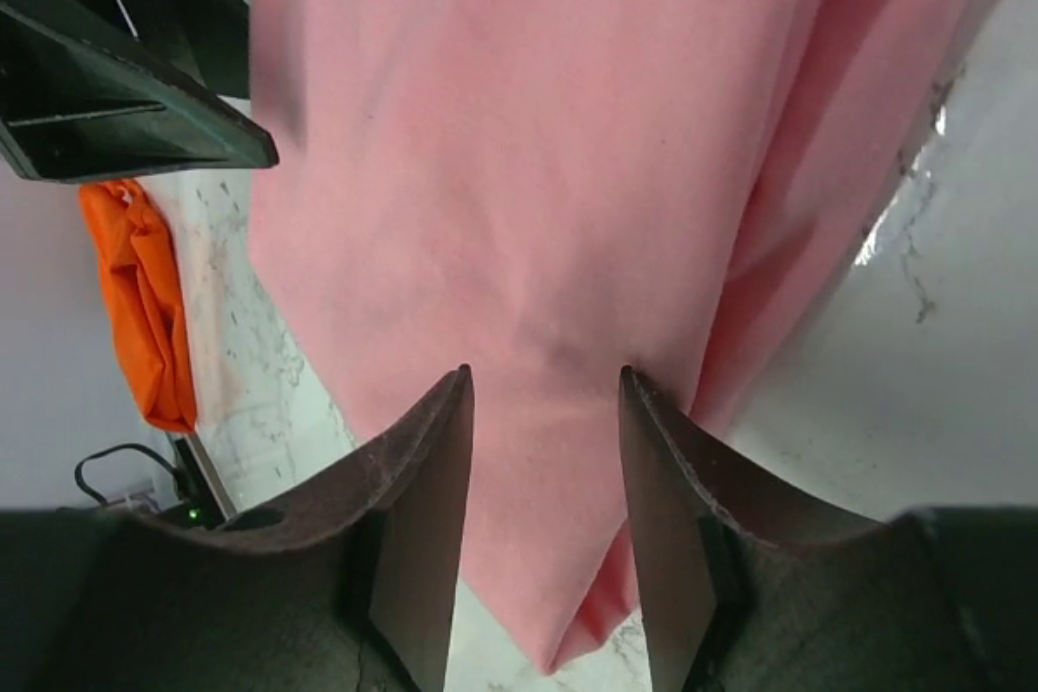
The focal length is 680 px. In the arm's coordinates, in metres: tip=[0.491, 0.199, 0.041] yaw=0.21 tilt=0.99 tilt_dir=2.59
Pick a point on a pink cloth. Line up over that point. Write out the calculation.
Pink cloth: at (588, 119)
Going straight down, the gripper lands at: (584, 374)
Error right in the picture ≈ 0.004 m
Error up in the picture ≈ 0.056 m
Picture right, in the arm's axes = (cos(yaw), sin(yaw)) = (cos(0.21), sin(0.21)) = (0.978, 0.208)
Picture up, in the arm's axes = (-sin(yaw), cos(yaw)) = (-0.208, 0.978)
Move = error right × picture right + error up × picture up = 0.004 × (0.978, 0.208) + 0.056 × (-0.208, 0.978) = (-0.008, 0.056) m
Target = tip + move = (0.491, 0.199) + (-0.008, 0.056) = (0.483, 0.255) m
Length of the move = √((-0.008)² + 0.056²) = 0.057 m
Lined up before the move (within 0.02 m)? 0.057 ≥ 0.02, so no
